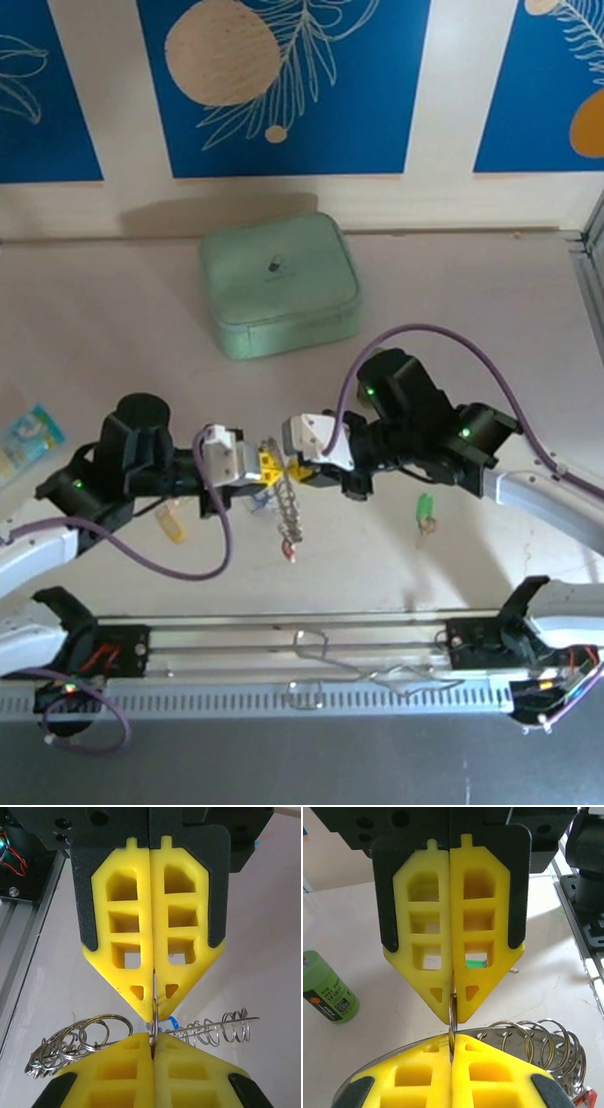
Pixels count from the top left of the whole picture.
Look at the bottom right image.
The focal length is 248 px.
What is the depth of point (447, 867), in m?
0.082
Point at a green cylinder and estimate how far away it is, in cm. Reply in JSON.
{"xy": [321, 986], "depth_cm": 30.7}
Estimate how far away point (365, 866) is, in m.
0.730
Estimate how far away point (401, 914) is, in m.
0.086
